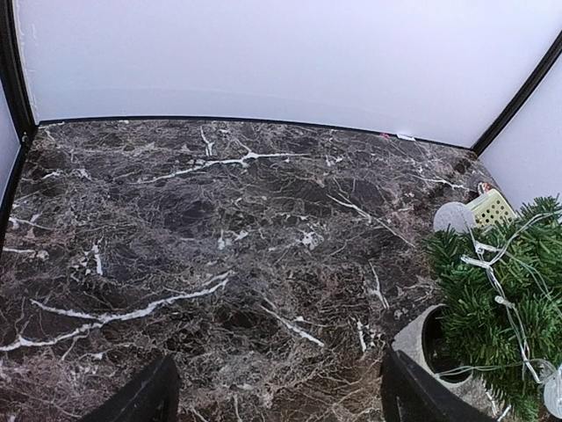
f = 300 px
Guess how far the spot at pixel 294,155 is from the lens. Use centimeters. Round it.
49 cm
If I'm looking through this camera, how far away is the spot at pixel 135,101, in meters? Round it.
0.45 m
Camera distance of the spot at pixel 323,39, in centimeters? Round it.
45 cm
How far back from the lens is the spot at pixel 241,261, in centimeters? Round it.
35 cm
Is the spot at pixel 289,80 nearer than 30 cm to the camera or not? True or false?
False
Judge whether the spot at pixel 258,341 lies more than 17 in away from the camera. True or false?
False
